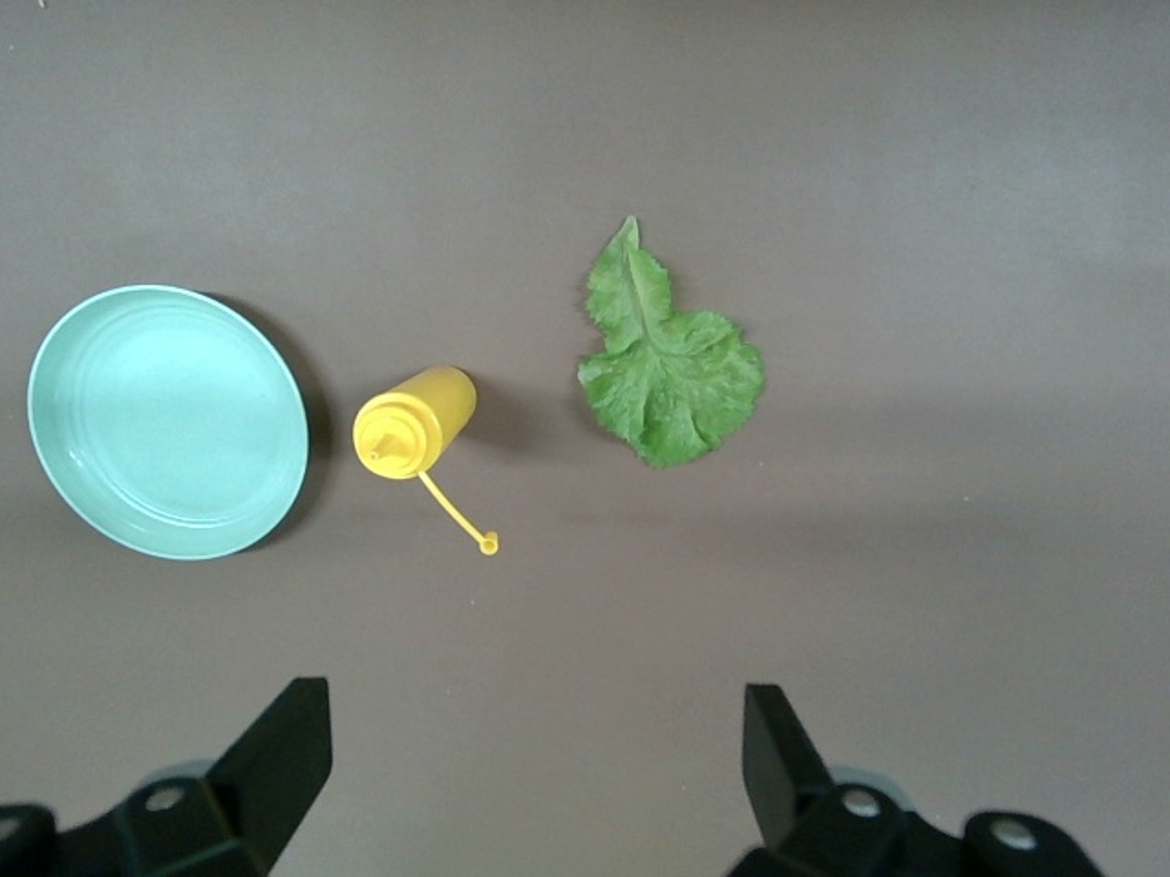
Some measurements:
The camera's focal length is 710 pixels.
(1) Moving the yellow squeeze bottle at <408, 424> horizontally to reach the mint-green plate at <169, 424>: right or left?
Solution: Left.
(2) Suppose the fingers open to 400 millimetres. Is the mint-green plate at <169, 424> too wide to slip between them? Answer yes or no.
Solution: No.
